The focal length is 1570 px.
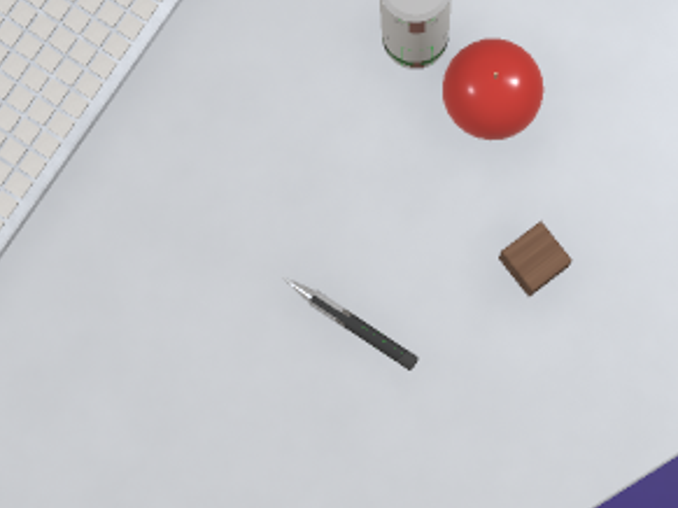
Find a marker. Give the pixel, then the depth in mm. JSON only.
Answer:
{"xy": [355, 325], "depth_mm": 1217}

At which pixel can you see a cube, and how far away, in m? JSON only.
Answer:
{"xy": [534, 259], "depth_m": 1.191}

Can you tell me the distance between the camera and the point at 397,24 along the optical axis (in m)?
1.15

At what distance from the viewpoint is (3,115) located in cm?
125.1

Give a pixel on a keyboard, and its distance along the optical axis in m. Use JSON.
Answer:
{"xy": [29, 73], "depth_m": 1.255}

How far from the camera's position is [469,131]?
120.8 cm

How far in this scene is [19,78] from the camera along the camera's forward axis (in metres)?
1.26

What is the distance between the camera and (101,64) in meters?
1.25

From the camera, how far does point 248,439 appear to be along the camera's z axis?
1.22 meters

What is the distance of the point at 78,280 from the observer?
1.25 metres

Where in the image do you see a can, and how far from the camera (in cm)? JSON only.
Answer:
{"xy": [415, 8], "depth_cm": 112.7}
